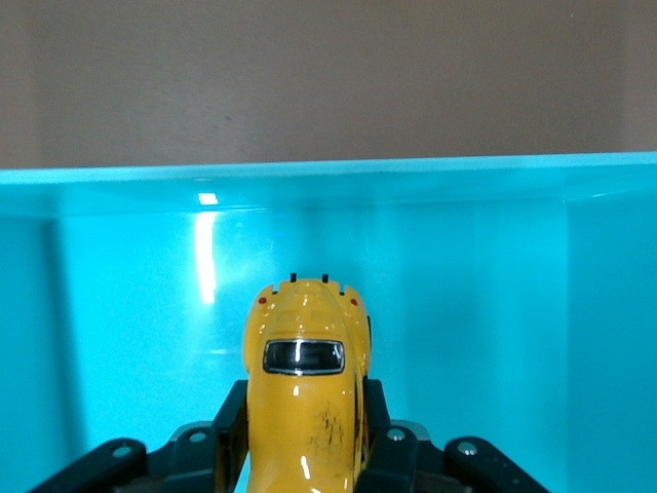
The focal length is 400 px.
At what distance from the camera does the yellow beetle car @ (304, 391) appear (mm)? approx. 129 mm
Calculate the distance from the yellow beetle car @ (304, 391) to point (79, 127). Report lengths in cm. approx. 18.6 cm
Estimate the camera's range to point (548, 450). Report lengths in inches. approx. 10.1 in
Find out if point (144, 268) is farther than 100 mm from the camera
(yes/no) yes
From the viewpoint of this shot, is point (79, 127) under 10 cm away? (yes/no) no
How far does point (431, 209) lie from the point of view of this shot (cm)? approx. 23.1 cm
